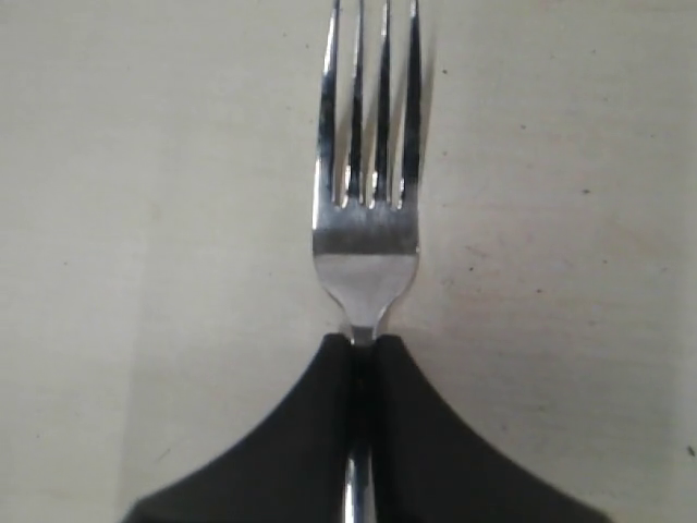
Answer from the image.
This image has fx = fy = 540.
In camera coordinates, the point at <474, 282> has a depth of 5.0 inches.
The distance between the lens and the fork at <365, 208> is 5.1 inches.
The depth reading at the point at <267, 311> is 5.3 inches.
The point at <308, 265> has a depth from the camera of 5.3 inches.
